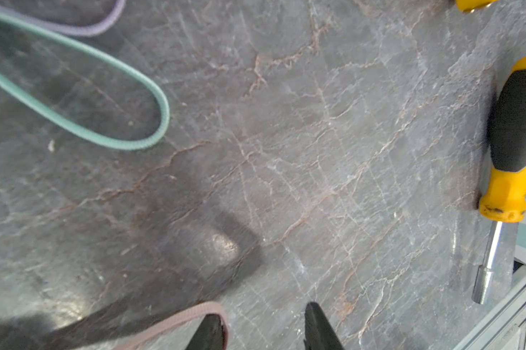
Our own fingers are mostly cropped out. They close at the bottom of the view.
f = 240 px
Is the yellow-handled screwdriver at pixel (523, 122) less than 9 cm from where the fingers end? No.
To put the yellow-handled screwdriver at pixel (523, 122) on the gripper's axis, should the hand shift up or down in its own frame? Up.
